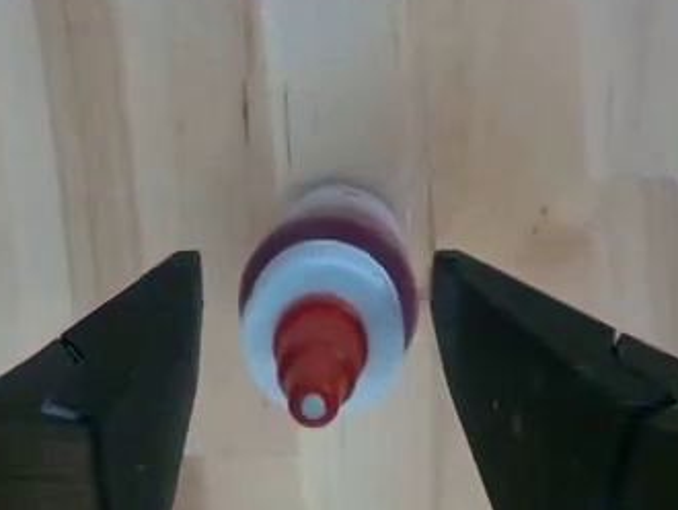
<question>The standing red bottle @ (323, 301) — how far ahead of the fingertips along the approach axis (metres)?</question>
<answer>0.010m.</answer>
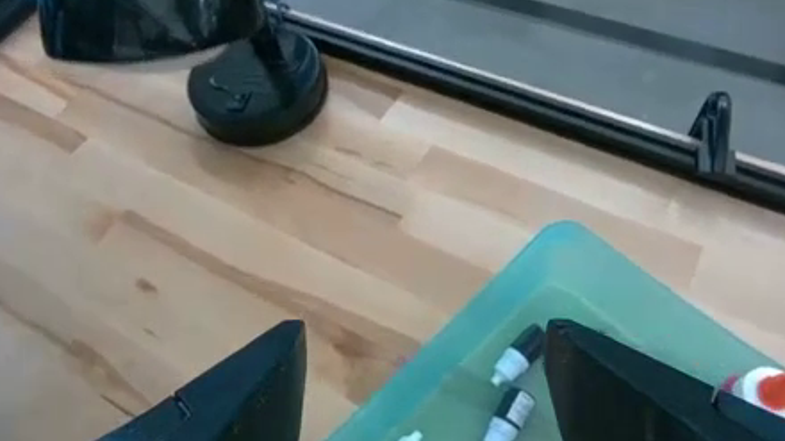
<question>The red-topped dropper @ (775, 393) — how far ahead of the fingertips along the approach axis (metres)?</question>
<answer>0.133m.</answer>
